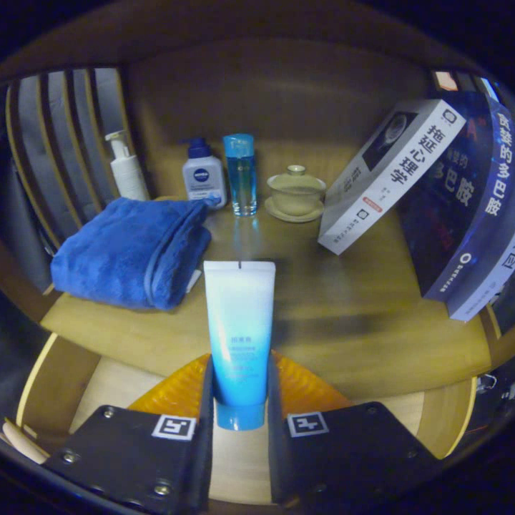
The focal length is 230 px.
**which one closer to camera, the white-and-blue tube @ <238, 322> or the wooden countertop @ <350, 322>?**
the white-and-blue tube

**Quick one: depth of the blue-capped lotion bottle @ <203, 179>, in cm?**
approximately 31.5 cm

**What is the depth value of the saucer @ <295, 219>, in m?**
approximately 0.302 m

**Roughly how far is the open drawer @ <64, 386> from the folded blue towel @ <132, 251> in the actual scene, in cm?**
approximately 24.8 cm

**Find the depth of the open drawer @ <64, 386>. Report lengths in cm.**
approximately 20.6 cm

